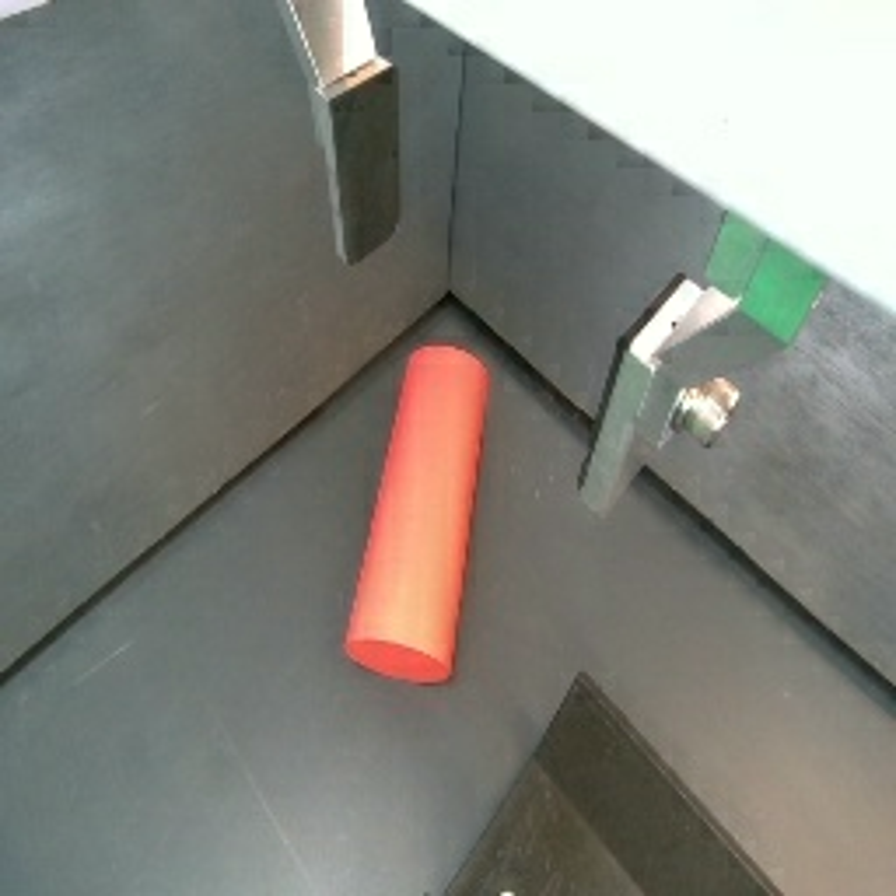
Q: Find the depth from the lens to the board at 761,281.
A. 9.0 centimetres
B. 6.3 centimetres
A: A
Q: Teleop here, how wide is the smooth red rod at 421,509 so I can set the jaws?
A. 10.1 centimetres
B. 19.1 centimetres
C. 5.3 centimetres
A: C
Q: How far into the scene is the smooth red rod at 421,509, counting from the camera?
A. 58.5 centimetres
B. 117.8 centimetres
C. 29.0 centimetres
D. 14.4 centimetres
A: C
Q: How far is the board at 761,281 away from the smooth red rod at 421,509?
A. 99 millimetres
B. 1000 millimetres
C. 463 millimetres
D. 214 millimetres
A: D
